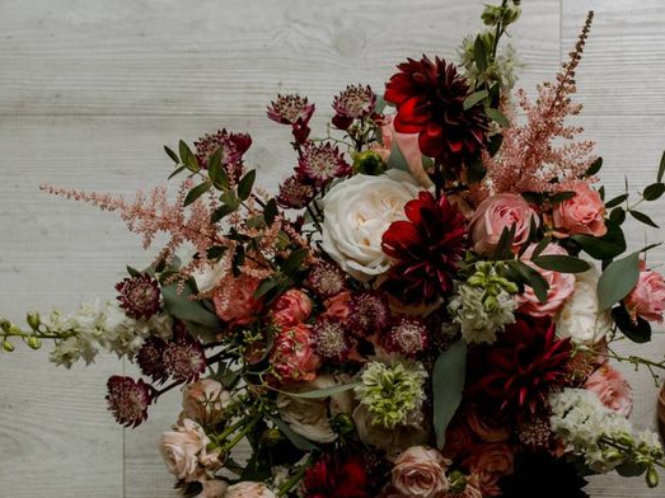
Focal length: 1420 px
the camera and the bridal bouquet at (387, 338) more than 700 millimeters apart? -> Yes.
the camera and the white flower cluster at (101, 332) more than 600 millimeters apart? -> Yes.
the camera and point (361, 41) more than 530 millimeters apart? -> Yes.
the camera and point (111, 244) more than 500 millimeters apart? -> Yes.
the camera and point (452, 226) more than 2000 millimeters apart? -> No.
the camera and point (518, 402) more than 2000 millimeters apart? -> No.
